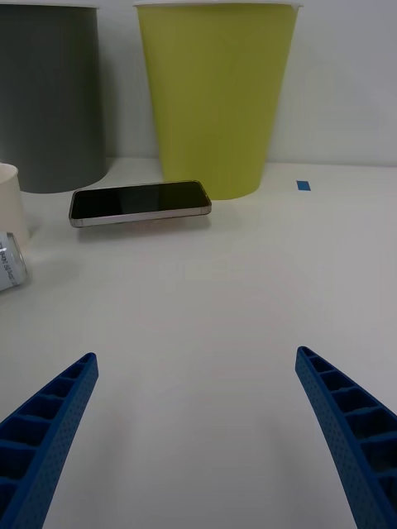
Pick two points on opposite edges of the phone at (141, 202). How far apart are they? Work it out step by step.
Real size ≈ 16.0 cm
Edge pixels: (70, 209), (207, 196)
Apparent size = √((207 − 70)² + (209 − 196)²) = 138 px
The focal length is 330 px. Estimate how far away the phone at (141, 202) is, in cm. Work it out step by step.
Depth = focal length × real size / apparent size = 330 × 16.0 / 138 = 38.3 cm
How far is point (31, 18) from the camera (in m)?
0.358
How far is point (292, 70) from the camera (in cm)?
51.5
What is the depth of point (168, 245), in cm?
38.0
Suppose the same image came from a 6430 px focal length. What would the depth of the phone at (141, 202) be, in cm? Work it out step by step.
Depth = focal length × real size / apparent size = 6430 × 16.0 / 138 = 745.5 cm
